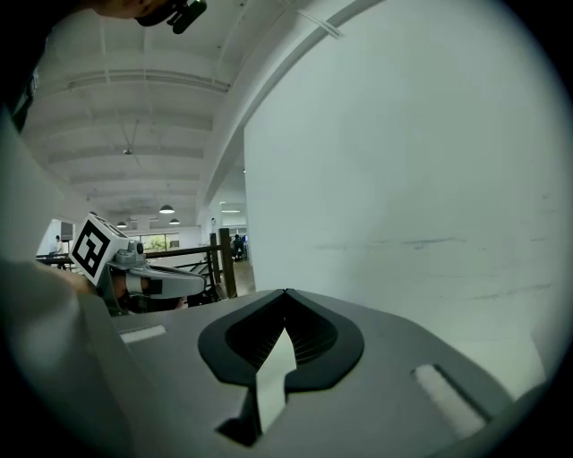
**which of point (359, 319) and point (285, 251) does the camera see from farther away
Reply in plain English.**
That would be point (285, 251).

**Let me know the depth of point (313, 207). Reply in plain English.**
It's roughly 53.2 cm from the lens.

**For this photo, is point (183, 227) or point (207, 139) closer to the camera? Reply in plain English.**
Point (207, 139) sits closer.

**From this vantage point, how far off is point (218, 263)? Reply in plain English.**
It's roughly 259.7 cm from the lens.

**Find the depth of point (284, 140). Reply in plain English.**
64.9 cm from the camera.

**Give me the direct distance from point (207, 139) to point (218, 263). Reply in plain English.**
About 284.9 cm, straight-line.

